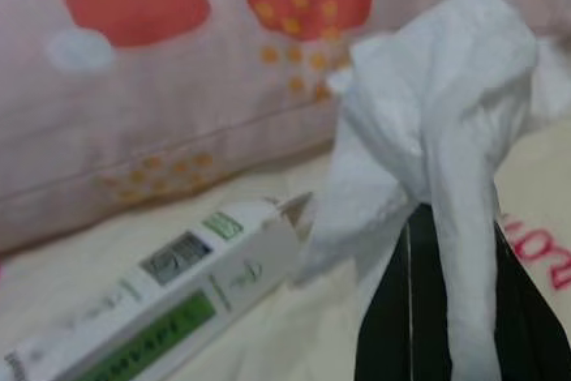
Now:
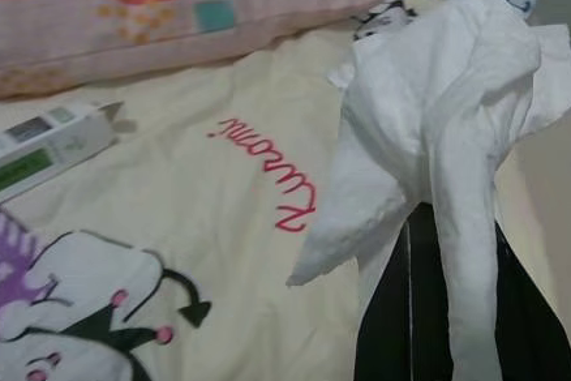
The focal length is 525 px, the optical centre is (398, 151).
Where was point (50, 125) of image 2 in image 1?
[208, 247]
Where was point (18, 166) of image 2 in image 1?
[165, 326]
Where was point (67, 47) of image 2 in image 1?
[221, 117]
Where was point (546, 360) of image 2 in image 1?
on the gripper
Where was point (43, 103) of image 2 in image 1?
[192, 208]
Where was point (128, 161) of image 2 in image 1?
[327, 292]
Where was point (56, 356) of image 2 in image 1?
out of view
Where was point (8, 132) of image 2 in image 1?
[146, 265]
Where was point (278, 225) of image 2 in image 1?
out of view
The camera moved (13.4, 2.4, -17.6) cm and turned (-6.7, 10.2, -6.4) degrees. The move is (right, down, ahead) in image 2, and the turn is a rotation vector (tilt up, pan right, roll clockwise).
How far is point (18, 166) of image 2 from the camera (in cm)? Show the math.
Match in image 1: (165, 326)
Lens distortion: small
Without the rotation = (165, 326) rotated by (6.7, -10.2, 6.4) degrees = (35, 240)
Parallax in y = 240 - 166 = 74 px
Pixels from centre = 240 - 151 = 89 px
Depth = (focal length · move down - pixels from centre · move ahead) / parallax = (525 · 2.4 - 89 · (-17.6)) / 74 = (1260 - (-1566.4)) / 74 = 2826.4 / 74 = 38.2 cm
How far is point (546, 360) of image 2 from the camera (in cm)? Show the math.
Match in image 1: it moves with the camera, so can't triangulate
Depth ≈ 6.8 cm
